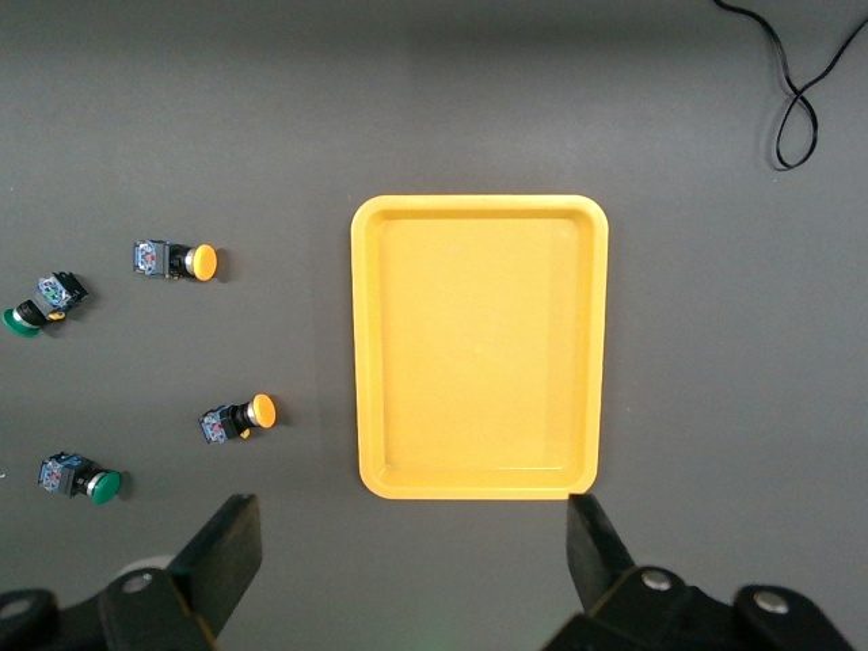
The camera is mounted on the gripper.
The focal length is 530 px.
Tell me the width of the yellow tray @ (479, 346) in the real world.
10.5in
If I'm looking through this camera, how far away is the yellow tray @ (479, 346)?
23.1in
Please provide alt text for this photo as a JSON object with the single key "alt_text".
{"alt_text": "An overhead view of a shallow container, four small push-button components and a black cable on a grey surface, with gripper fingers at the lower edge."}
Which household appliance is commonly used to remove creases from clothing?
A clothes iron
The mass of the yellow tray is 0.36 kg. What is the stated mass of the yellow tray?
0.36 kg
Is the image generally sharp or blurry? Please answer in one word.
Sharp
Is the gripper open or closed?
The gripper is open.
